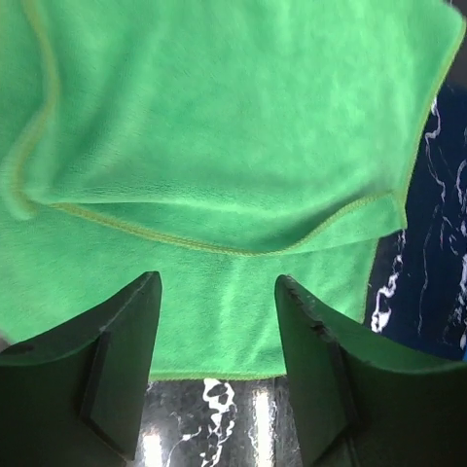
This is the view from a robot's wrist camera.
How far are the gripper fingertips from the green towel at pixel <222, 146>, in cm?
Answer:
Around 12.3 cm to the green towel at pixel <222, 146>.
